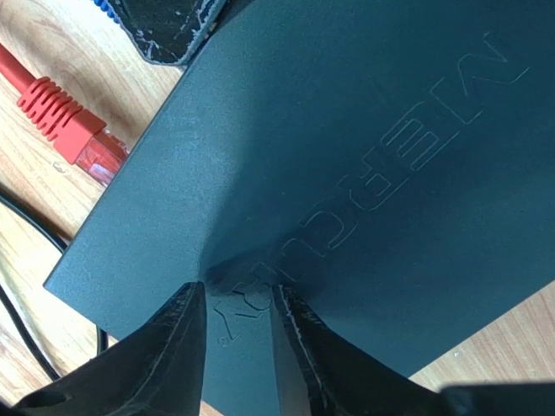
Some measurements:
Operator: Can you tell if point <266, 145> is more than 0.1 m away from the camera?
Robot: Yes.
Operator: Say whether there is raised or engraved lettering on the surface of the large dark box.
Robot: Yes, there is.
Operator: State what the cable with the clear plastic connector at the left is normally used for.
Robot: Connecting devices to a wired network
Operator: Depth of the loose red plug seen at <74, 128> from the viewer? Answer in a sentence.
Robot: The camera sees the loose red plug seen at <74, 128> at a depth of 0.148 m.
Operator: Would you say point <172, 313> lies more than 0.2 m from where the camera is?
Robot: No.
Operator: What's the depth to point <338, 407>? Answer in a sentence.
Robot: The distance between the lens and point <338, 407> is 0.065 m.
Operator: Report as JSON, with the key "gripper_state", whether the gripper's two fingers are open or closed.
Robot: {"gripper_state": "open"}
